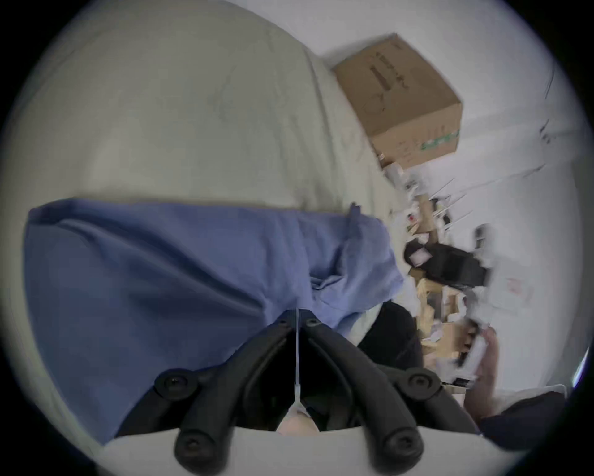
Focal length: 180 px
1. For my depth test, please say which of the spot at pixel column 383, row 193 and the spot at pixel column 346, row 191 is the farther object.
The spot at pixel column 383, row 193
2. depth from camera for the spot at pixel column 348, row 253
Give it in mm.
Approximately 193 mm
3. Kindly provide the distance between the spot at pixel column 342, row 156 and the spot at pixel column 416, row 175. Give it in mm.
Approximately 1193 mm
4. How much more depth does the spot at pixel column 342, row 156 have than the spot at pixel column 316, row 258 (mm)?
Approximately 145 mm
